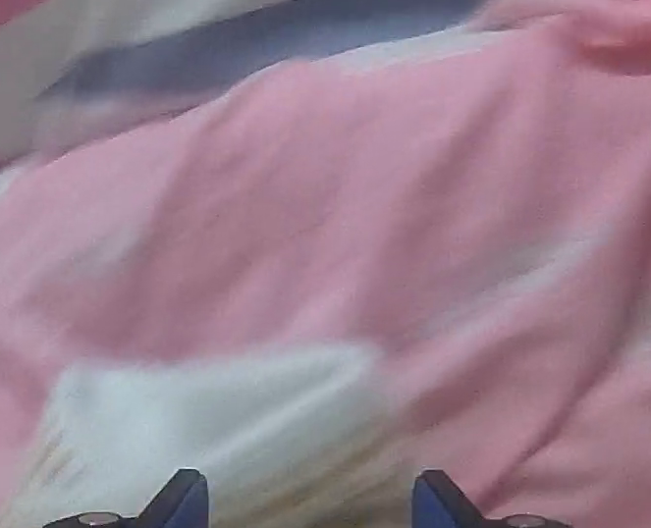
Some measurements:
> Camera distance of the point at column 561, row 455?
Approximately 21.5 cm.
> Report the depth value at the point at column 67, row 198.
It's 38.1 cm away.
> Using depth, how far is the point at column 483, row 30 from the point at column 248, row 175?
It's about 11.7 cm.
> Check: the point at column 248, row 175 nearer than 76 cm to camera?
yep
